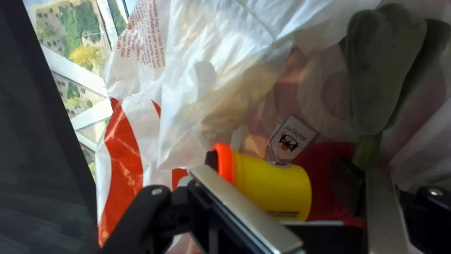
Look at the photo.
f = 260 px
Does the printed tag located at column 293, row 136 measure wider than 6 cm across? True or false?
false

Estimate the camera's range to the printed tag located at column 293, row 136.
10.1 in

